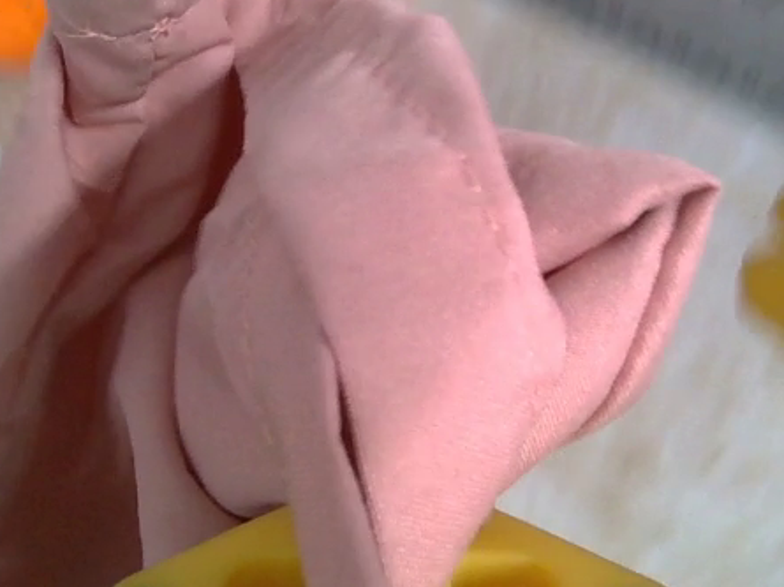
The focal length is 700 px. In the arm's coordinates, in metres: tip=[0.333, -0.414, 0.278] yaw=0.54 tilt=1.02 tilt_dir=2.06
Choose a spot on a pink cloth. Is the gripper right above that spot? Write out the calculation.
Pink cloth: at (370, 314)
Where the gripper would land: (390, 521)
Error right in the picture ≈ -0.005 m
Error up in the picture ≈ 0.013 m
Picture right, in the arm's axes = (cos(yaw), sin(yaw)) = (cos(0.54), sin(0.54)) = (0.858, 0.514)
Picture up, in the arm's axes = (-sin(yaw), cos(yaw)) = (-0.514, 0.858)
Move = error right × picture right + error up × picture up = -0.005 × (0.858, 0.514) + 0.013 × (-0.514, 0.858) = (-0.011, 0.009) m
Goal = tip + move = (0.333, -0.414) + (-0.011, 0.009) = (0.322, -0.405) m
Length of the move = √((-0.011)² + 0.009²) = 0.014 m
Lined up (within 0.02 m)? 0.014 < 0.02, so yes
